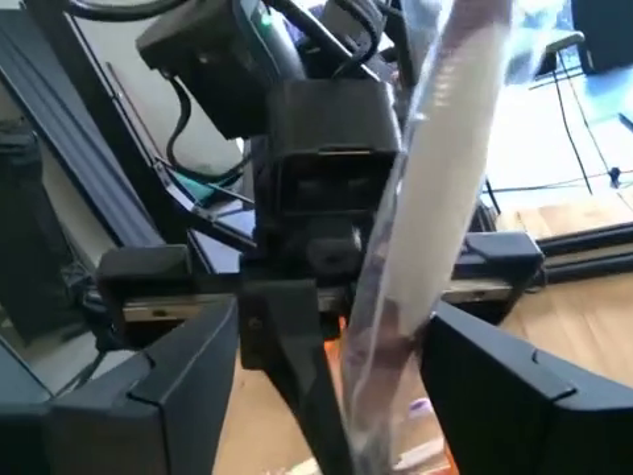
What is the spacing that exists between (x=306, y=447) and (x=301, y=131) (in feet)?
1.376

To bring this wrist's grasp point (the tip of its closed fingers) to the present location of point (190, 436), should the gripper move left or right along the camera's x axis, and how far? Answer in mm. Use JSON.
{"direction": "left", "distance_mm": 24}

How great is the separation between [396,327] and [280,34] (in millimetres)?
159

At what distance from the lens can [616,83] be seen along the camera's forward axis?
2.923 metres

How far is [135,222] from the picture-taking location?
2.801 metres

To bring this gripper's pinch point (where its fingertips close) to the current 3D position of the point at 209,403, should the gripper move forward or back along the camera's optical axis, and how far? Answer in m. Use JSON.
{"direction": "back", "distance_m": 0.031}

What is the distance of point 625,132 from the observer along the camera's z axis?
7.852 ft

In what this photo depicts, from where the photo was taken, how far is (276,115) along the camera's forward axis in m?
0.166

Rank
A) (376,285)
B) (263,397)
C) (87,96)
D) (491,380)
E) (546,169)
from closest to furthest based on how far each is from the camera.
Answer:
(491,380) → (376,285) → (87,96) → (263,397) → (546,169)

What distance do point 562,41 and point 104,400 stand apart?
1.065 m

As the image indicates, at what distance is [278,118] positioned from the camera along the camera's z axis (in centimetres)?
16.4

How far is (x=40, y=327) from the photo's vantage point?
2576mm

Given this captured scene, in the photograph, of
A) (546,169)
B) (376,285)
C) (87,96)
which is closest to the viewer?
(376,285)

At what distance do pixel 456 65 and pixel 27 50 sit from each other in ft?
9.808

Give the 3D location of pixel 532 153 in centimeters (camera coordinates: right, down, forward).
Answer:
(125.5, -49.0, 256.4)

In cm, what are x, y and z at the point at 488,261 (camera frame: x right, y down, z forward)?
(7.2, 1.0, 18.5)

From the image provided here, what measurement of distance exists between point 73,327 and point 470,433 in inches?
118.65

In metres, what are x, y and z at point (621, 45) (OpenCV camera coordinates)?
(2.029, -1.280, 2.950)

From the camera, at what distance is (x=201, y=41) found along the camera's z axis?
18.5 cm

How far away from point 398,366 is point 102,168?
2.935 m

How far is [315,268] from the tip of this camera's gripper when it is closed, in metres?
0.074

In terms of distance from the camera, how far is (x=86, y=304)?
2.287 feet

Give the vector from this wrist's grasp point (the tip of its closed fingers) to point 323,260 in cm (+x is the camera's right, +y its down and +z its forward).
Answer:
(-0.1, -0.9, 7.2)

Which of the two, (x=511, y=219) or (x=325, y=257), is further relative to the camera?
(x=511, y=219)

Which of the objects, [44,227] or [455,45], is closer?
[455,45]

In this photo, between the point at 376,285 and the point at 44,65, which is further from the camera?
the point at 44,65

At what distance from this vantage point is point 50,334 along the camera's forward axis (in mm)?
2603
